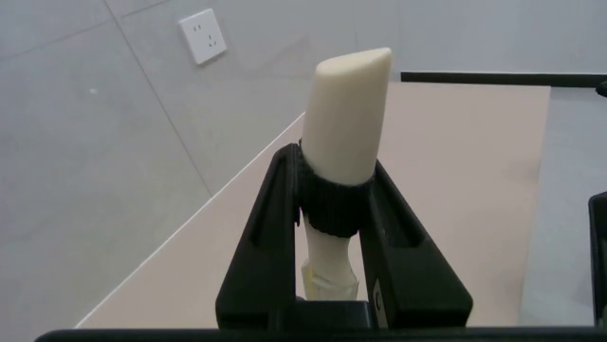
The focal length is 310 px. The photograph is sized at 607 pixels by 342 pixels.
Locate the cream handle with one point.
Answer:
[346, 108]

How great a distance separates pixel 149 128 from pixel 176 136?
0.185ft

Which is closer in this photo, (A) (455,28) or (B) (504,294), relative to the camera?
(B) (504,294)

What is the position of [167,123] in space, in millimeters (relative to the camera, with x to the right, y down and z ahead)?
(-246, -96, 571)

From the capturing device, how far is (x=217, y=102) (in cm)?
65.4

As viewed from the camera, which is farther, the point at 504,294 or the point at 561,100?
the point at 561,100

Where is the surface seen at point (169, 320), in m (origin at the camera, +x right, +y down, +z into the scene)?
(-0.206, 0.229, 0.483)

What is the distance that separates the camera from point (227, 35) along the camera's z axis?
643 mm

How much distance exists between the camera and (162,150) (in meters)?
0.574

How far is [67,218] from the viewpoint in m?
0.471

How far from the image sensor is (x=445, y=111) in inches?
30.54

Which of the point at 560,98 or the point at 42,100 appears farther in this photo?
the point at 560,98

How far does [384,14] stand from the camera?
1231mm

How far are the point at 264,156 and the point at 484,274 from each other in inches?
21.09

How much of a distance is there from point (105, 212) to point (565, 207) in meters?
1.857

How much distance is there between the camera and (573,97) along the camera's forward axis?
210.0cm

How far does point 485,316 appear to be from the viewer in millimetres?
385

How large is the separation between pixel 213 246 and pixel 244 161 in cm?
23.8
